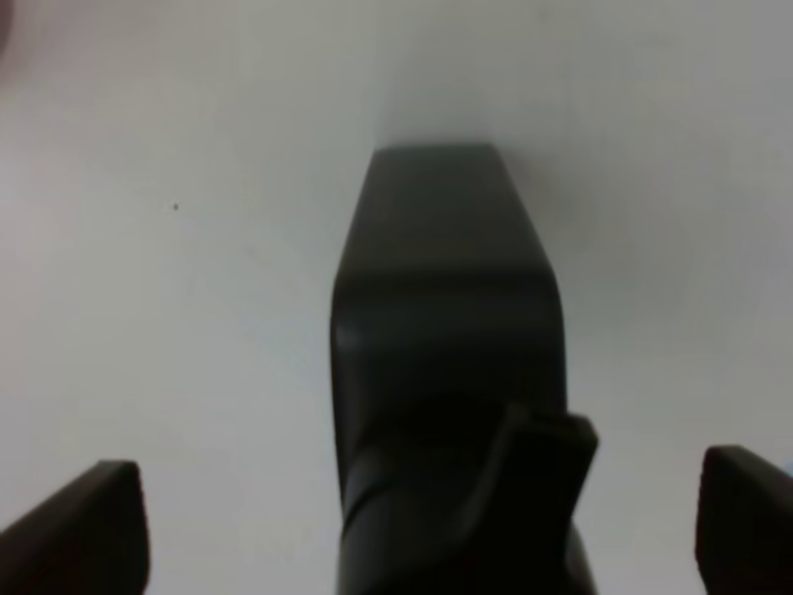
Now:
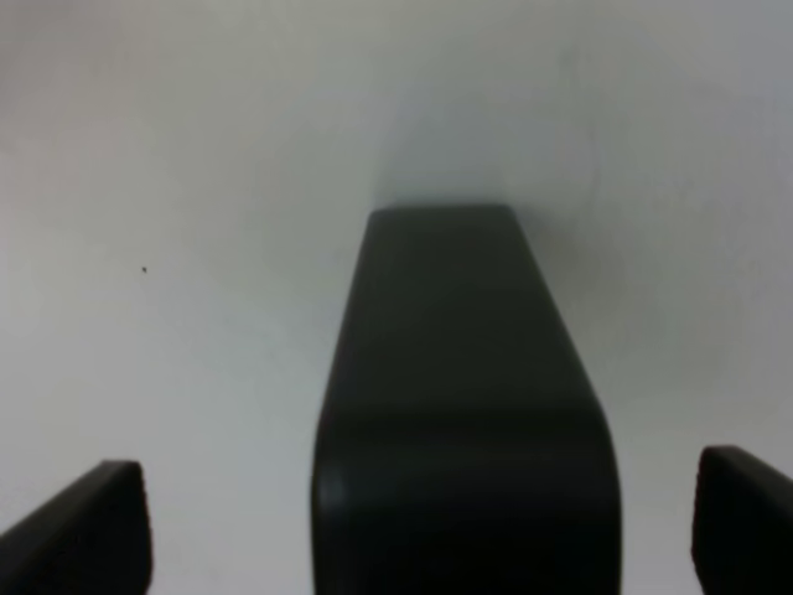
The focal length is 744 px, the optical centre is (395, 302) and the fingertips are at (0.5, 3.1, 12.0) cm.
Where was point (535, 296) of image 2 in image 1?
[506, 200]
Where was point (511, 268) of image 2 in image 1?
[489, 183]
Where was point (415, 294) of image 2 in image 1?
[408, 200]
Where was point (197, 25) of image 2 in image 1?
out of view
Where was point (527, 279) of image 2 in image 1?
[501, 190]
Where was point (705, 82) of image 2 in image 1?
[662, 31]
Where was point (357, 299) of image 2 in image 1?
[360, 206]
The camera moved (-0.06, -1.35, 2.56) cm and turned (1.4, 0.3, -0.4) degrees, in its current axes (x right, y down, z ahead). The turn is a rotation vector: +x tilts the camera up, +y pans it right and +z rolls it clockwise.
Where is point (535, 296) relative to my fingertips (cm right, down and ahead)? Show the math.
Same point in image 1: (506, 200)
Lens distortion: small
With the camera's turn undone = (506, 200) rotated by (-1.4, -0.3, 0.4) degrees = (502, 219)
Disparity in y = 219 - 296 = -77 px
Pixels from centre = 219 - 302 = -83 px
Depth = (focal length · move down - pixels from centre · move ahead) / disparity = (744 · (-1.35) - (-83) · 2.56) / (-77) = (-1004.4 - (-212.48)) / (-77) = -791.92 / (-77) = 10.3 cm
Right of the camera = (x - centre x) · depth / focal length = (535 - 395) · 10.3 / 744 = 1.9 cm
Down from the camera = (y - centre y) · depth / focal length = (296 - 302) · 10.3 / 744 = -0.1 cm
Offset = (right, down, depth) - fingertips = (1.9, -0.1, 10.3) - (0.5, 3.1, 12.0) = (1.4, -3.2, -1.7) cm
Between the fingers? no
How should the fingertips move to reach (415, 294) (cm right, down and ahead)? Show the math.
Same point in image 1: (408, 200)
Lens distortion: small
With the camera's turn undone = (408, 200) rotated by (-1.4, -0.3, 0.4) degrees = (405, 219)
Disparity in y = 219 - 294 = -75 px
Pixels from centre = 219 - 302 = -83 px
Depth = (focal length · move down - pixels from centre · move ahead) / disparity = (744 · (-1.35) - (-83) · 2.56) / (-75) = (-1004.4 - (-212.48)) / (-75) = -791.92 / (-75) = 10.6 cm
Right of the camera = (x - centre x) · depth / focal length = (415 - 395) · 10.6 / 744 = 0.3 cm
Down from the camera = (y - centre y) · depth / focal length = (294 - 302) · 10.6 / 744 = -0.1 cm
Offset = (right, down, depth) - fingertips = (0.3, -0.1, 10.6) - (0.5, 3.1, 12.0) = (-0.2, -3.2, -1.4) cm
Between the fingers? no
